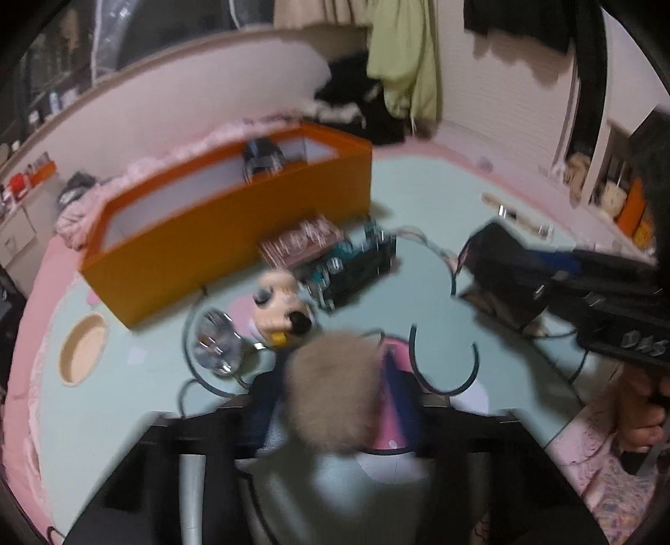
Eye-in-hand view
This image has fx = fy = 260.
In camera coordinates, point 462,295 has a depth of 0.16 m.
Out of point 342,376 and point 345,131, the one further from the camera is point 345,131.
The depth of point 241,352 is 0.13 m.
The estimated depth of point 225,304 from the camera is 0.17 m.
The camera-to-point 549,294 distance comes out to 0.08 m.
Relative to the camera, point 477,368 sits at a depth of 0.13 m.
